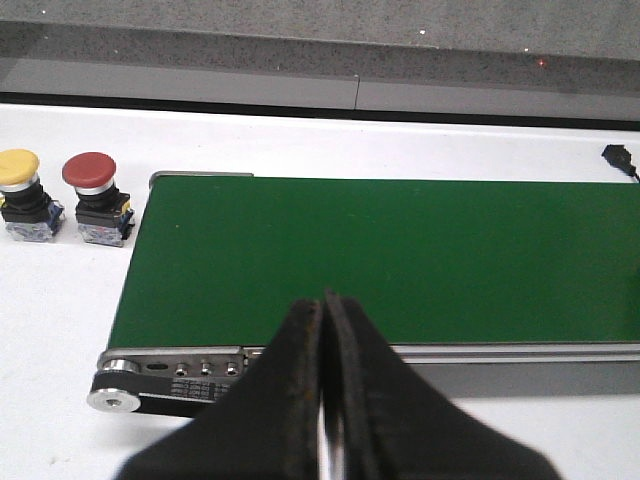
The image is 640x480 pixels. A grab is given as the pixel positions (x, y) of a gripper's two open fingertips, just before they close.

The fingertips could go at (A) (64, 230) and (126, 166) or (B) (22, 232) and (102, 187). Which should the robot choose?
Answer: A

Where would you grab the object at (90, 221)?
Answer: [[58, 207], [136, 185]]

